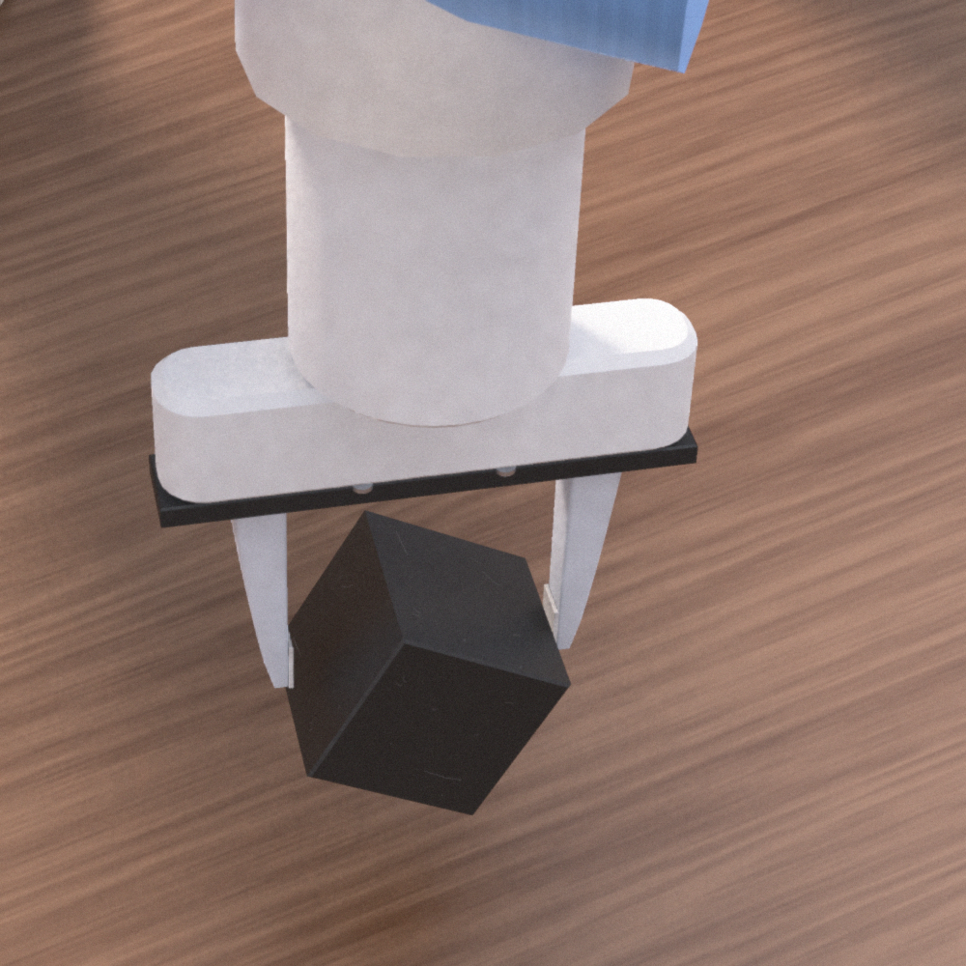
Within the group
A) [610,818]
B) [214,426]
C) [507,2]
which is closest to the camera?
[507,2]

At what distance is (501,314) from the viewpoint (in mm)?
534

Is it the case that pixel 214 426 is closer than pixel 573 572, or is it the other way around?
pixel 214 426

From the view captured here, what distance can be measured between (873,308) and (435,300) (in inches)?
12.76

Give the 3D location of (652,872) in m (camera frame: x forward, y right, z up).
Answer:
(0.724, 0.049, -0.112)

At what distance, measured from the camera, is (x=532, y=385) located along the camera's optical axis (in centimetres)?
55.4

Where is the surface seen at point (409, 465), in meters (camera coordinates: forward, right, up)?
(0.580, -0.017, 0.004)

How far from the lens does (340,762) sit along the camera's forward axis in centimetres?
62.1

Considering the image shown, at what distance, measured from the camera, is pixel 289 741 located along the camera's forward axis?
73.9cm

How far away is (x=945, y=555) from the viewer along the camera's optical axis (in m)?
0.78

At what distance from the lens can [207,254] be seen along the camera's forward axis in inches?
32.30

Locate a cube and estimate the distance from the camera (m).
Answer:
(420, 666), 0.605 m

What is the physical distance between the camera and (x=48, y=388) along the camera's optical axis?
0.79 meters

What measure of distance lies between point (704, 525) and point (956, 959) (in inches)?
6.01

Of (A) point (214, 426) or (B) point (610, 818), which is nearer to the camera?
(A) point (214, 426)

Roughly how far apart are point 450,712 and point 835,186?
0.987ft

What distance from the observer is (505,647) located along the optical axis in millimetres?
620

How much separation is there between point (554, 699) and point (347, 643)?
0.174 ft
